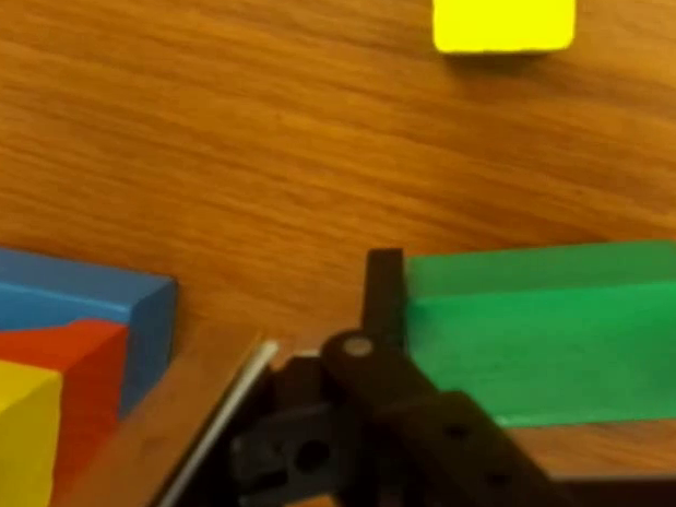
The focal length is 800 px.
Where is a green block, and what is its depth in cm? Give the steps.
Position in the image: (562, 331)
Endpoints: (556, 247), (566, 423)
Apparent span = sqrt((566 - 556)^2 + (423 - 247)^2) = 176 px
True span: about 3.8 cm
Distance = focal length * true span / apparent span = 800 * 3.8 / 176 = 17.3 cm
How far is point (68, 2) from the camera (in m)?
0.207
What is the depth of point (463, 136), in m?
0.204
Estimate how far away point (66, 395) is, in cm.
15.8
